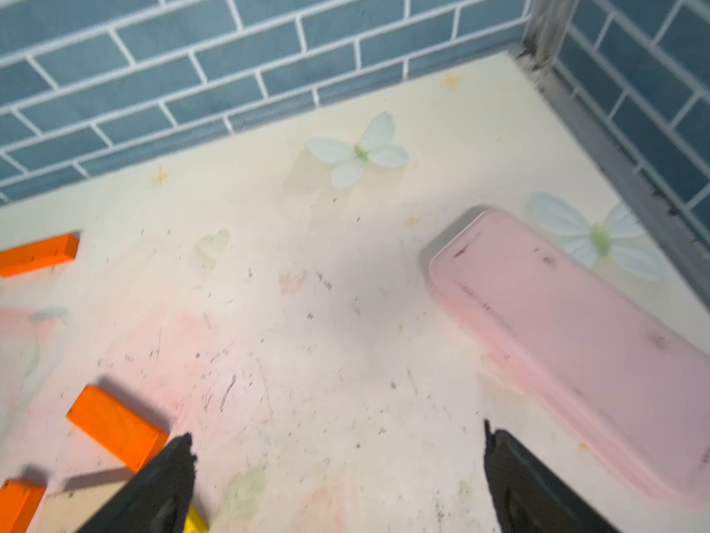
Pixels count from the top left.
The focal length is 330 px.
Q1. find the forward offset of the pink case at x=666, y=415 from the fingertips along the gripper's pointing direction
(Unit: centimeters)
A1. Approx. 7.4 cm

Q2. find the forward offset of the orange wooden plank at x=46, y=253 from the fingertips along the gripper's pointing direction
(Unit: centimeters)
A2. Approx. 27.1 cm

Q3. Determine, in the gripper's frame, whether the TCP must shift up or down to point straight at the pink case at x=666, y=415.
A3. Down

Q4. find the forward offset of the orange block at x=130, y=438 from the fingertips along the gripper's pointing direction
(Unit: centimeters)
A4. Approx. 11.1 cm

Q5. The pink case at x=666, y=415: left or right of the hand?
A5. Right

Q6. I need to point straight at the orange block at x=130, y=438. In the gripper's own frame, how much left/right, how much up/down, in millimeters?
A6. Left by 162 mm / down by 149 mm

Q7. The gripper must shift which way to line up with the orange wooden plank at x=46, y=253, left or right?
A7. Left

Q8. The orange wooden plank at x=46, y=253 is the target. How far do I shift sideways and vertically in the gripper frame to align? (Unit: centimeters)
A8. Left by 32.7 cm / down by 7.4 cm

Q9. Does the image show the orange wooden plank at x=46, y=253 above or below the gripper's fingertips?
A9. Above

